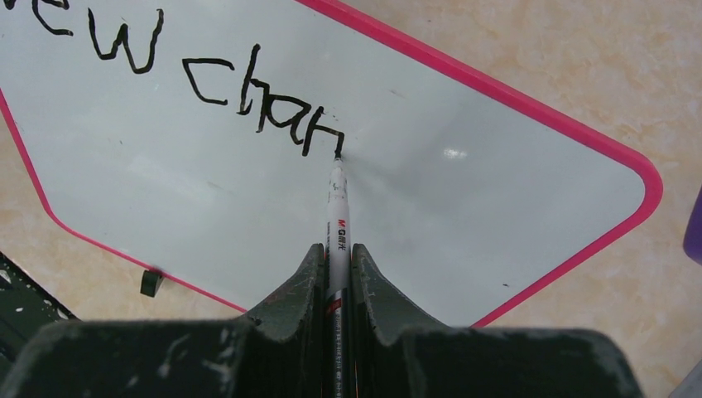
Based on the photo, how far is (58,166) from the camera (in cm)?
25.7

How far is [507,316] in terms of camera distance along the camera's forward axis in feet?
1.234

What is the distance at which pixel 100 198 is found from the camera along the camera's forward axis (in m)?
0.271

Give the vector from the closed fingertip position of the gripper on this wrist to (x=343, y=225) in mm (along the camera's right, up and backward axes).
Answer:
(1, 11, 8)

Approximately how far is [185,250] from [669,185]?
0.489 meters

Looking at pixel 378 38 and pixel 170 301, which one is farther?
pixel 170 301

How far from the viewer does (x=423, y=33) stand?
14.34 inches

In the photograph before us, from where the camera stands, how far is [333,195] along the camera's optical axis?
0.156 meters

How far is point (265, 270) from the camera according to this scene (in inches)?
10.80

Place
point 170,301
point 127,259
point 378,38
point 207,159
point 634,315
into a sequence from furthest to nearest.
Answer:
point 634,315, point 170,301, point 127,259, point 207,159, point 378,38

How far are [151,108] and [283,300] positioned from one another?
0.164m

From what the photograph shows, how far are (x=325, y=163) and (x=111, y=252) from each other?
0.285m

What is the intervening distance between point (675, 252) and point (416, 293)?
13.37 inches

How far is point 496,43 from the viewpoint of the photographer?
368mm

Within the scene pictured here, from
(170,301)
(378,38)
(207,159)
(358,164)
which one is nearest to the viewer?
(378,38)

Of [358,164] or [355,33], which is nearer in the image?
[355,33]

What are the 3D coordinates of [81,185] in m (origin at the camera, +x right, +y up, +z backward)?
(-0.203, 0.012, -0.266)

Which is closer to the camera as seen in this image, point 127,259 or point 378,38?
point 378,38

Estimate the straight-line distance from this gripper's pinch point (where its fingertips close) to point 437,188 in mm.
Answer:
62

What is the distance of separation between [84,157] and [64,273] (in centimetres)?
17.8

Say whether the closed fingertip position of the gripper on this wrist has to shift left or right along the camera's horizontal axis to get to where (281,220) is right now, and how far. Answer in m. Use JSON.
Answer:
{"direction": "left", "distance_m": 0.040}

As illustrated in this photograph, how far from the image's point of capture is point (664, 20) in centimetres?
37.7

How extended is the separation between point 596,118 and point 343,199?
35.5 centimetres

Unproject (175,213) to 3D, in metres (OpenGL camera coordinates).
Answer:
(-0.127, -0.008, -0.257)

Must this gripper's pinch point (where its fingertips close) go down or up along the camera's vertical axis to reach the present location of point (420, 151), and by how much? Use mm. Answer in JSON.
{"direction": "up", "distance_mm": 44}

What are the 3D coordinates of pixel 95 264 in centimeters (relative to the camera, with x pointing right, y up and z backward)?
(-25.2, -6.1, -34.9)

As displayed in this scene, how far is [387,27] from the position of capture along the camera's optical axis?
140 mm
